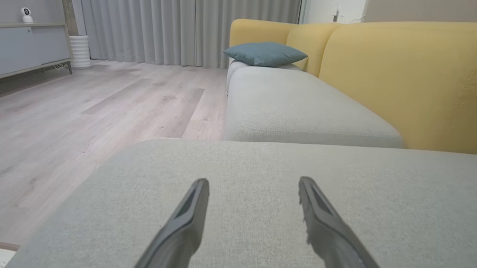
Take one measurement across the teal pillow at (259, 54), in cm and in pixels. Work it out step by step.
Physical size ≈ 61.2 cm
Endpoints: (225, 54), (305, 54)
Apparent size = 305 − 225 = 80 px
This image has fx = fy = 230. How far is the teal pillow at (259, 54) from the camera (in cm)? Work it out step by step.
Depth = focal length × physical size / apparent size = 230 × 61.2 / 80 = 175.9 cm
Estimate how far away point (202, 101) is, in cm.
195.6
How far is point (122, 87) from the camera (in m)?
2.13
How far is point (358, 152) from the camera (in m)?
0.47
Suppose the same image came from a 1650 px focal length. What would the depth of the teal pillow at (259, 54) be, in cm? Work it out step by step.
Depth = focal length × physical size / apparent size = 1650 × 61.2 / 80 = 1262.2 cm
